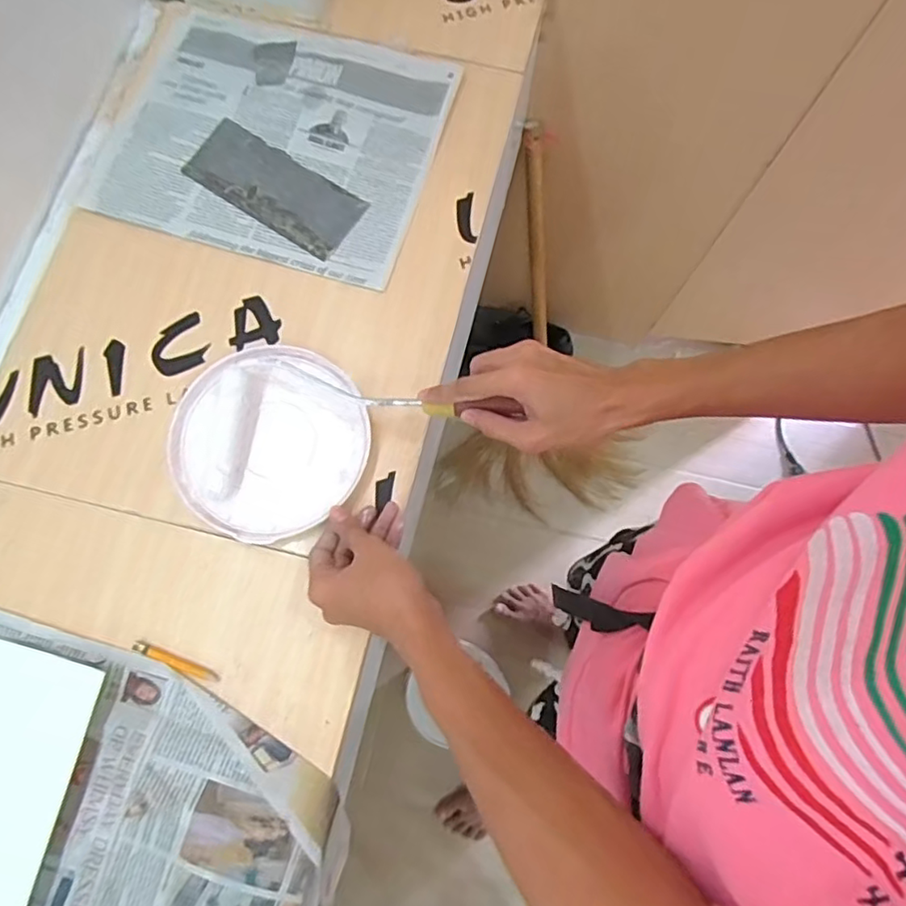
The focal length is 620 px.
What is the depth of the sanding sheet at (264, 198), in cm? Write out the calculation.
Opposite edges: (202, 143), (347, 235)
Real size across the view ≈ 17.3 cm
Size in the image = √((347 − 202)² + (235 − 143)²) = 172 px
Depth = focal length × real size / size in the image = 620 × 17.3 / 172 = 62.4 cm
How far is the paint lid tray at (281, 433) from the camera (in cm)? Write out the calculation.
Opposite edges: (166, 443), (371, 442)
Real size across the view ≈ 18.0 cm
Size in the image = √((371 − 166)² + (443 − 442)²) = 205 px
Depth = focal length × real size / size in the image = 620 × 18.0 / 205 = 54.4 cm
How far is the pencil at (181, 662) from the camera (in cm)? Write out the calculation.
Opposite edges: (133, 645), (218, 681)
Real size across the view ≈ 7.6 cm
Size in the image = √((218 − 133)² + (681 − 645)²) = 92 px
Depth = focal length × real size / size in the image = 620 × 7.6 / 92 = 51.2 cm
